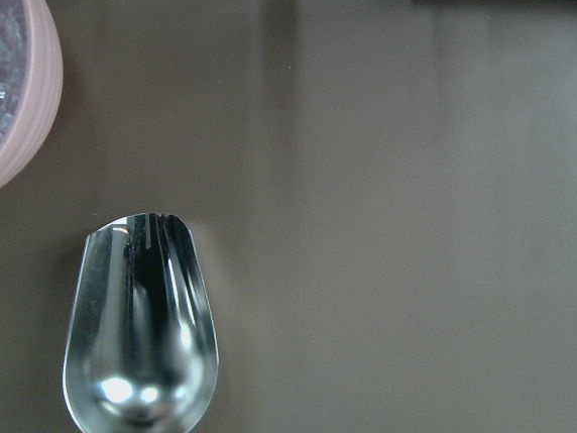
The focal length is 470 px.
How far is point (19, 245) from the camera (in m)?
0.327
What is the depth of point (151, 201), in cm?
32.9
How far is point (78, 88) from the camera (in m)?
0.327
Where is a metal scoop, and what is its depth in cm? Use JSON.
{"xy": [139, 369], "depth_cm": 30.2}
